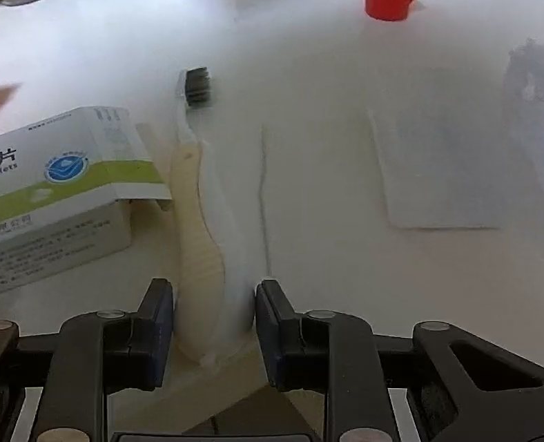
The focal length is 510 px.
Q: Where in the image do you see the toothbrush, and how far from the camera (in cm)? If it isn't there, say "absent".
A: (198, 230), 17 cm
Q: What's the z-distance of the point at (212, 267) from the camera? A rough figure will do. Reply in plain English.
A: I'd estimate 15 cm.
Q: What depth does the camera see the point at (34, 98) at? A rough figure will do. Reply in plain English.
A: Roughly 28 cm.
